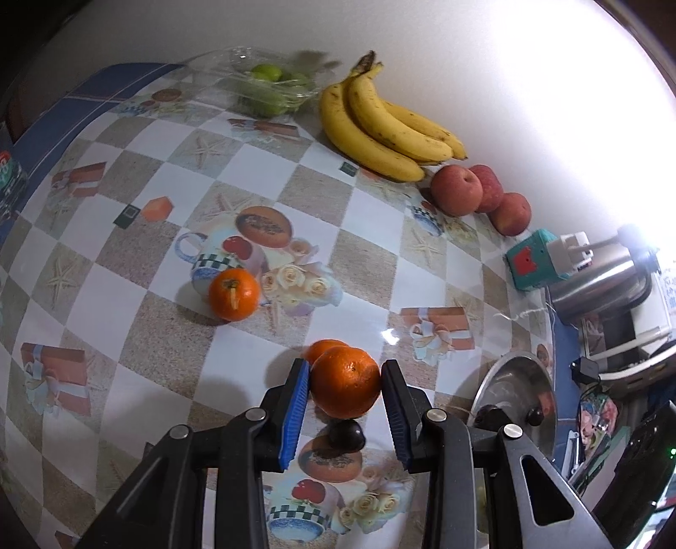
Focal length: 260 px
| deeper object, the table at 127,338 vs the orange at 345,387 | the table |
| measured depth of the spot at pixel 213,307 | 16.0 cm |
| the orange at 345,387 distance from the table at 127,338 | 16.3 cm |
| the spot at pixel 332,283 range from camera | 22.2 cm |
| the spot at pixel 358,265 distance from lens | 23.8 cm |
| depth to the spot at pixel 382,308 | 23.3 cm |
